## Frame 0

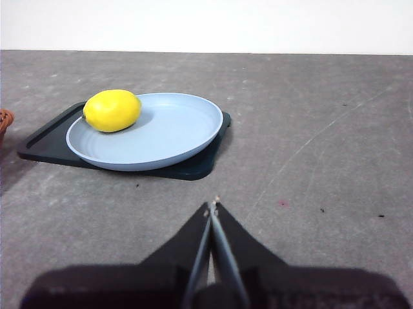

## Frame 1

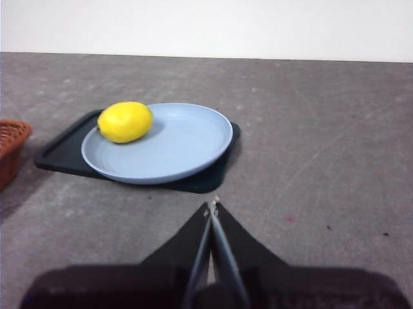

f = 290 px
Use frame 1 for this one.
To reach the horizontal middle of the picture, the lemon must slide right.
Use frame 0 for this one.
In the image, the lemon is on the left.
